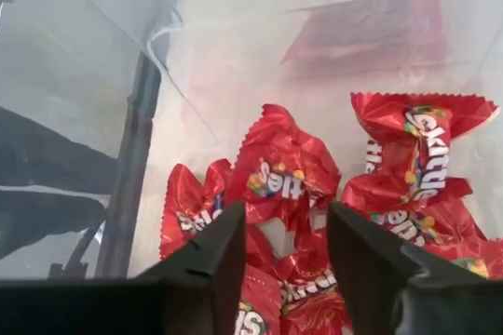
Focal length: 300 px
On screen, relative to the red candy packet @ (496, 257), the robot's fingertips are higher.
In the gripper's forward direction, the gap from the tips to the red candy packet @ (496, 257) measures 2 centimeters.
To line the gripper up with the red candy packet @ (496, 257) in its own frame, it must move 3 centimeters down.
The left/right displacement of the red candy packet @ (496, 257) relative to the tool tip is 10 centimeters to the right.
